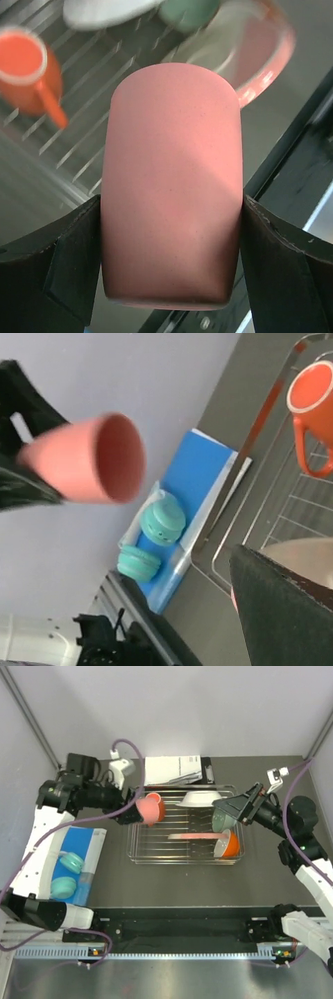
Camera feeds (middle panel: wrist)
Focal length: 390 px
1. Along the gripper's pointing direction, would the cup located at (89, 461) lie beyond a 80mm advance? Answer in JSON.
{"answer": true}
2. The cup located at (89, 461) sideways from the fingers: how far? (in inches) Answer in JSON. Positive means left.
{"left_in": 0.9}
